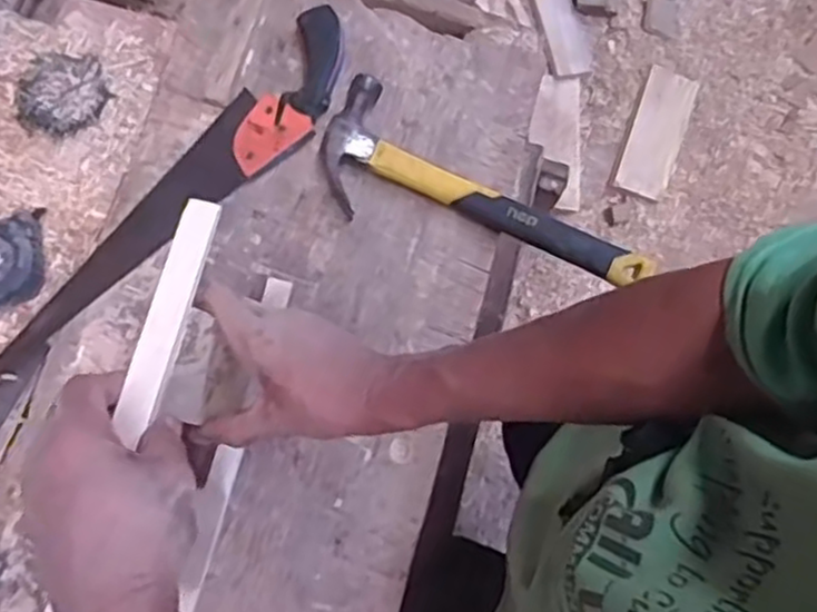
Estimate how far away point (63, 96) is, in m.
0.741
